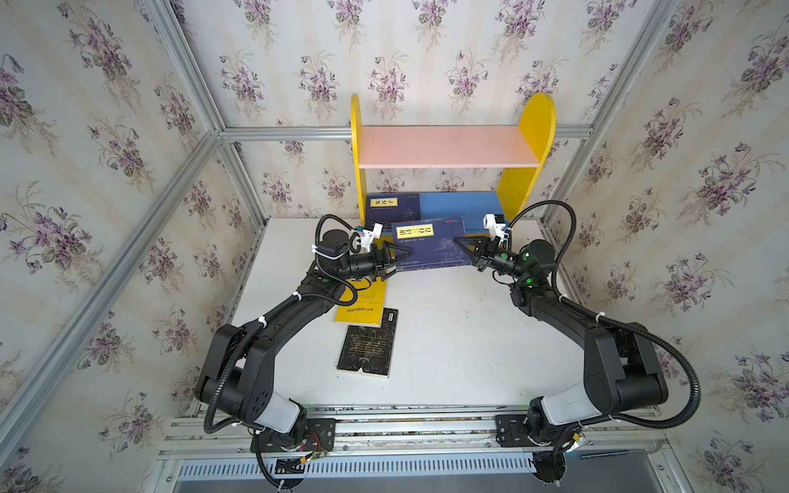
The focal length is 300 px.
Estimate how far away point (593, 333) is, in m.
0.47
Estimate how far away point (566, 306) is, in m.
0.58
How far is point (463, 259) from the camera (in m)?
0.74
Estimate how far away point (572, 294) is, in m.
1.05
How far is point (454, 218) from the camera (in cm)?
77.0
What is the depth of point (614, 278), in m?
0.94
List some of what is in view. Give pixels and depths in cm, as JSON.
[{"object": "black paperback book", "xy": [366, 349], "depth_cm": 86.6}]
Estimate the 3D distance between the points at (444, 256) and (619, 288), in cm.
59.4
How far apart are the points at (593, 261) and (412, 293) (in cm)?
63.0
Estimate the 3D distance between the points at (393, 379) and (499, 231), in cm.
49.8
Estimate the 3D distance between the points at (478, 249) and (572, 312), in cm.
24.2
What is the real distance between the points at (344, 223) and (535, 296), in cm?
47.8
